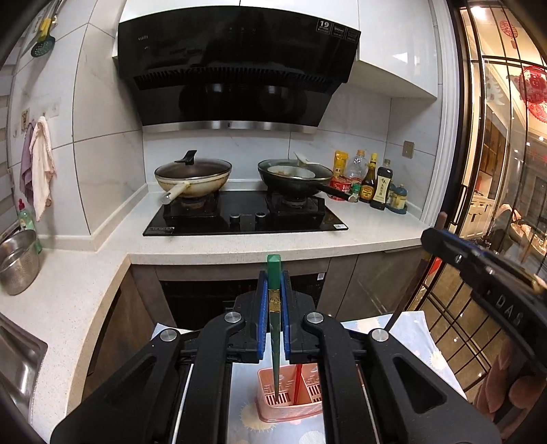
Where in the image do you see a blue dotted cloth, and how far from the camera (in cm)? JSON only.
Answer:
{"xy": [414, 331], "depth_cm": 41.5}

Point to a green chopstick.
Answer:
(274, 328)

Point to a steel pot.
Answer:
(17,259)

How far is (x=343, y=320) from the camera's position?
0.933m

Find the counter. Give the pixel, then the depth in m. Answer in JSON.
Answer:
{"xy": [239, 246], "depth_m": 0.639}

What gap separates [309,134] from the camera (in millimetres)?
1075

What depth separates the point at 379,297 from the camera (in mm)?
921

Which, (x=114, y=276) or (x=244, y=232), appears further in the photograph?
(x=244, y=232)

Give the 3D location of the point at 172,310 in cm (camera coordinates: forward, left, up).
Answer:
(69.6, 39.2, -34.6)

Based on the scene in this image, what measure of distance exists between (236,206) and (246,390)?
722 millimetres

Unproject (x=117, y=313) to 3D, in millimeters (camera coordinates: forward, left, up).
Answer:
(425, 438, -257)

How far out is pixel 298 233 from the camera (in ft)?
2.429

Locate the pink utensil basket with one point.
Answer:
(291, 406)

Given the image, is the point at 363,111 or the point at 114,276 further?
the point at 363,111

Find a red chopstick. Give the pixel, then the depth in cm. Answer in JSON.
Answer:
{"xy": [298, 379], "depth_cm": 23.4}

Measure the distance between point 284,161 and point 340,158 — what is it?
1.372 feet

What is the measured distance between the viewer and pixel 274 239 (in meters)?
0.691

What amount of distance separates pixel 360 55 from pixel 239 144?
2.383ft

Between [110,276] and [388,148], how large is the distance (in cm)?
152.7

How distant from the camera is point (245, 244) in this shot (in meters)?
0.655

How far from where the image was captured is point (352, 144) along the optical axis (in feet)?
3.764

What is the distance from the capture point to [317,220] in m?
0.829

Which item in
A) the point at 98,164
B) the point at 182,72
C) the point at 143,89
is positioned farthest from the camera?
the point at 143,89
